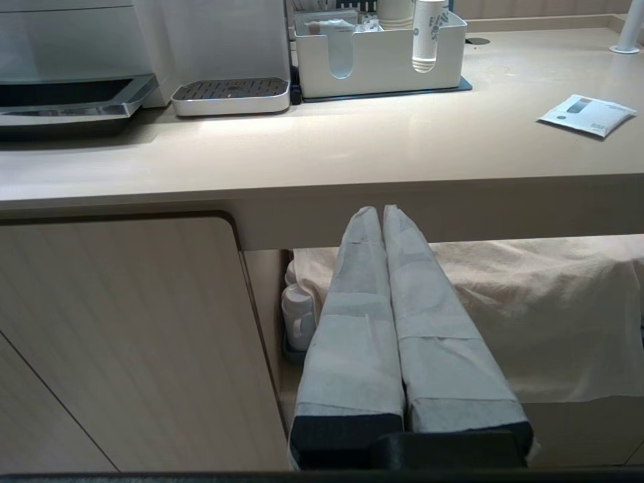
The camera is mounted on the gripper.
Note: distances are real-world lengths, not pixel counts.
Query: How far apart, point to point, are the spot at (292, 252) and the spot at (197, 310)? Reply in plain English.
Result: It's about 30.8 cm.
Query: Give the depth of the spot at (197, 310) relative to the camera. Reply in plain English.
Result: 67.0 cm from the camera.
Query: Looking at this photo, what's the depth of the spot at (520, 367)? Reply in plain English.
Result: Depth: 85.3 cm.
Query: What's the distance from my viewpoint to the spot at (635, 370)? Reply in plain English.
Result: Roughly 81.7 cm from the viewpoint.
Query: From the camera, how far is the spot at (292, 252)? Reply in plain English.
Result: The camera is 93.9 cm from the spot at (292, 252).
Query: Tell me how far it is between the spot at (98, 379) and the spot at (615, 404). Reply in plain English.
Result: Around 101.4 cm, point to point.
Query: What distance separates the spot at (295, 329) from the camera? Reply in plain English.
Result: 84.2 cm, roughly.
